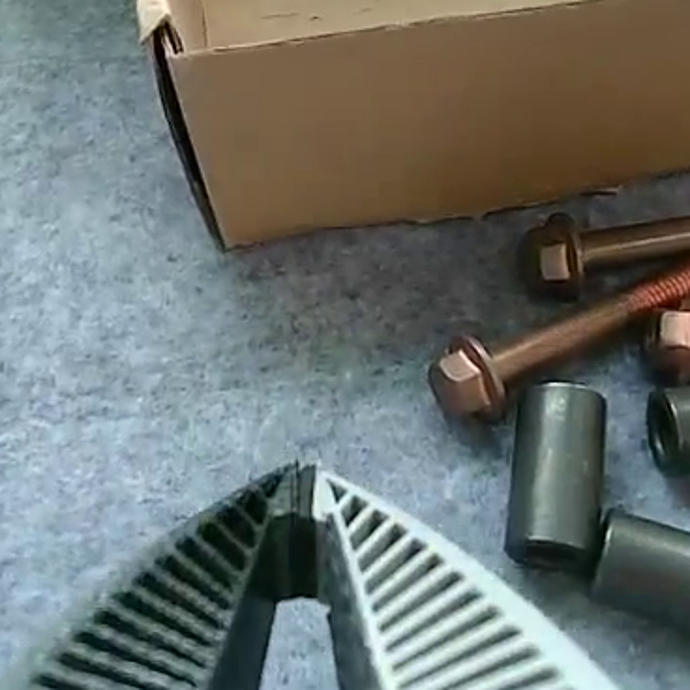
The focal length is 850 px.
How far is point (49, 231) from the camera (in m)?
0.208
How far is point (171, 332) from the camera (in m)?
0.191
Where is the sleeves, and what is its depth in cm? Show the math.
Location: (557, 473)
Opposite edges: (550, 567), (566, 382)
Span in pixels = √((566 − 550)² + (567 − 382)²) = 186 px
Real span ≈ 3.5 cm
Depth = focal length × real span / span in pixels = 850 × 3.5 / 186 = 16.0 cm
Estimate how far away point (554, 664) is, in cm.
8.6
